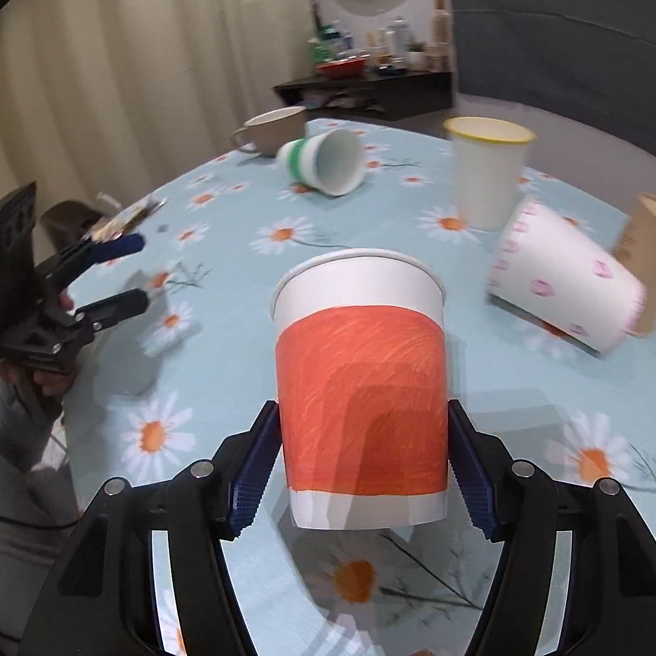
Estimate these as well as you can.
### Ignore everything else; how wide is the orange-banded paper cup at pixel <360, 350> (centimeters)? Roughly is fine. Just the number.
5

### How far does the yellow-rimmed cup at pixel <489, 147> lie from the point of view of this shot (centimeters)? Roughly is fine. Just the number.
19

### Find the distance between the orange-banded paper cup at pixel <360, 350> and the camera. Use centimeters. Roughly is fine. Just the number.
9

### How far would I have to move to get from the orange-banded paper cup at pixel <360, 350> to the yellow-rimmed cup at pixel <489, 147> in a straight line (centimeters)? Roughly is fine. Just the number.
19

